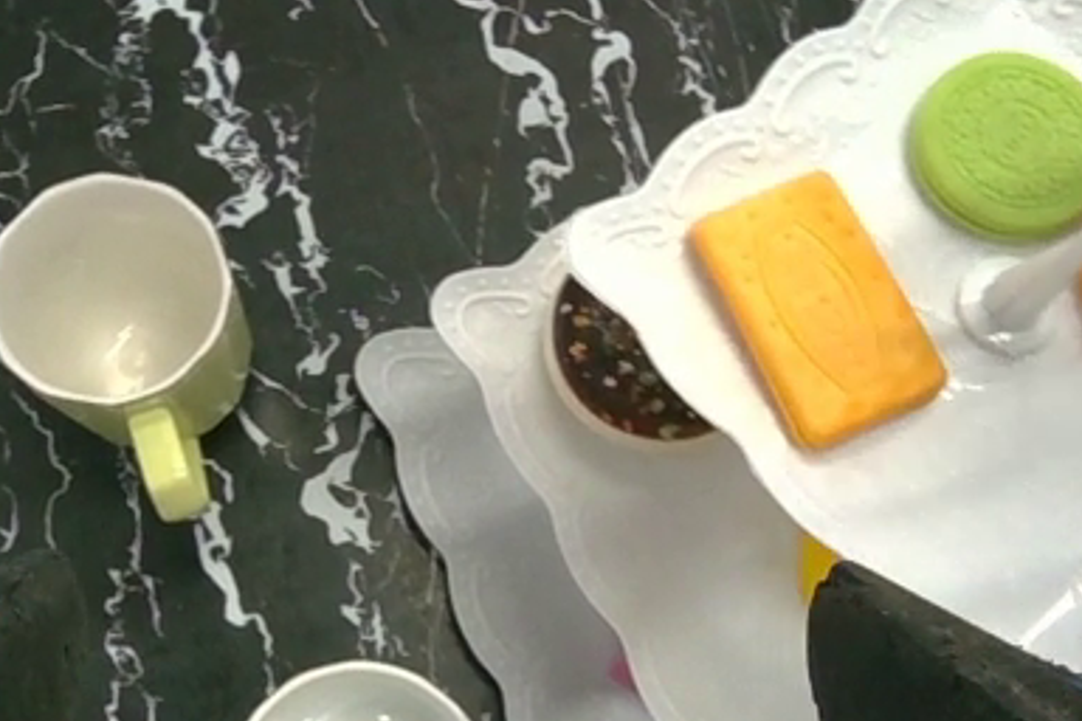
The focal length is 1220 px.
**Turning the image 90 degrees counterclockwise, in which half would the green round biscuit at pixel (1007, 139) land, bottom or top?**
top

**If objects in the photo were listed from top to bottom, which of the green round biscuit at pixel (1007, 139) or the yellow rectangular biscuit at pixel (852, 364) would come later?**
the yellow rectangular biscuit

